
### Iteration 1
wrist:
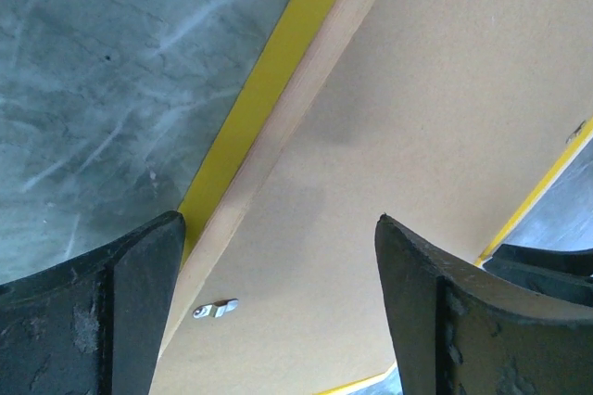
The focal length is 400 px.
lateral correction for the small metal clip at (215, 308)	left

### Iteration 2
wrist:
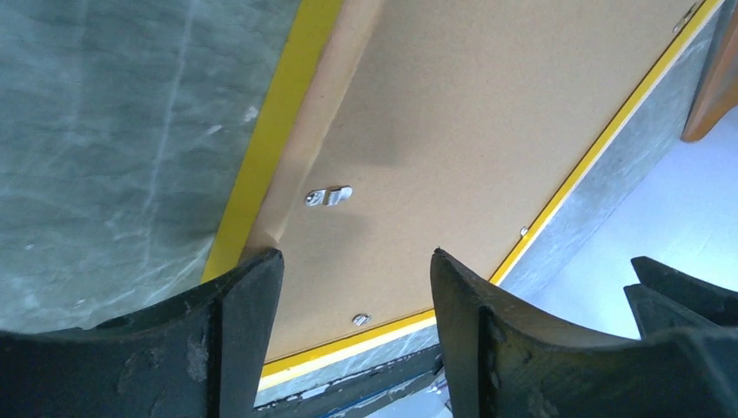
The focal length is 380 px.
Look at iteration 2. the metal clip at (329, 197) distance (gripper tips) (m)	0.030

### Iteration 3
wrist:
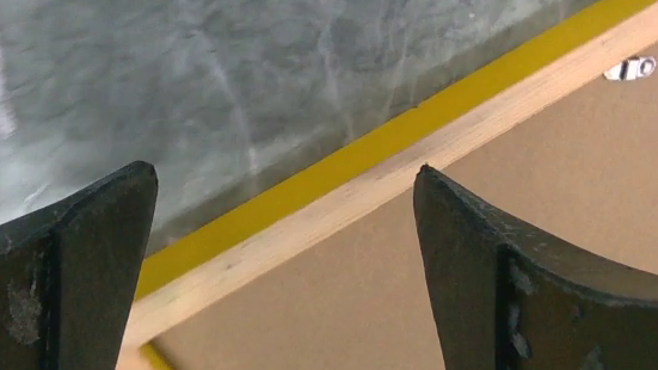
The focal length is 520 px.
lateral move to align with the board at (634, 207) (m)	0.154 to the right
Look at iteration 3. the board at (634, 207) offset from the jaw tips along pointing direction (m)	0.033
